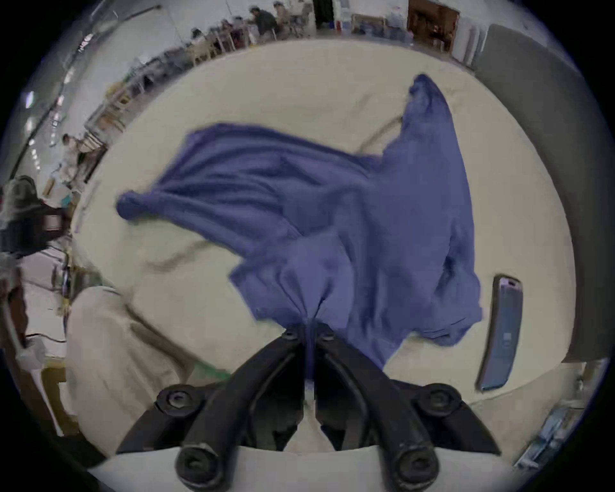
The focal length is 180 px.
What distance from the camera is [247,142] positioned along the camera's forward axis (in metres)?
0.260

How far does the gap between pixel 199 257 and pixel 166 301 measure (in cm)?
8.0

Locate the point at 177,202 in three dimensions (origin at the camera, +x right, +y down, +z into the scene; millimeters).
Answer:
(-187, -63, 214)

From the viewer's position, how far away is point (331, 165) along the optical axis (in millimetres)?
208

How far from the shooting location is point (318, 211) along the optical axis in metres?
0.190

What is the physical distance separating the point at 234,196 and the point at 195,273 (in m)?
0.106

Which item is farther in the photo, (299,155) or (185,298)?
(299,155)

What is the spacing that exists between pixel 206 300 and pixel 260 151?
0.217 m

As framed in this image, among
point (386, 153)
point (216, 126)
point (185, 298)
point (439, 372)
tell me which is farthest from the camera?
point (216, 126)

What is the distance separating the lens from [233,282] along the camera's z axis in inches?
7.23

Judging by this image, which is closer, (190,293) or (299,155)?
(190,293)

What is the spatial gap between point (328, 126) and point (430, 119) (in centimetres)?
21.7

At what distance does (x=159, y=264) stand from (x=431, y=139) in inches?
18.60

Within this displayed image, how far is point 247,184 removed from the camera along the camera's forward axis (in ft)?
0.684

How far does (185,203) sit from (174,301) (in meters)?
0.133

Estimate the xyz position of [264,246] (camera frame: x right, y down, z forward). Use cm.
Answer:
(-4.5, 0.1, 18.6)

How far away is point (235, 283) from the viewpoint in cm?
18.2

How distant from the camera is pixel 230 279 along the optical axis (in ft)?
0.610

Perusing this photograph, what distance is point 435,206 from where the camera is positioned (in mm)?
176

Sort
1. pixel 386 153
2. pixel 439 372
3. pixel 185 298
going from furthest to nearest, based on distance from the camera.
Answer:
1. pixel 386 153
2. pixel 185 298
3. pixel 439 372

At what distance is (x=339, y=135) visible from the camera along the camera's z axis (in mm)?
245

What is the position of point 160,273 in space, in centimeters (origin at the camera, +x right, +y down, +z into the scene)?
(-20.6, 3.8, 20.1)
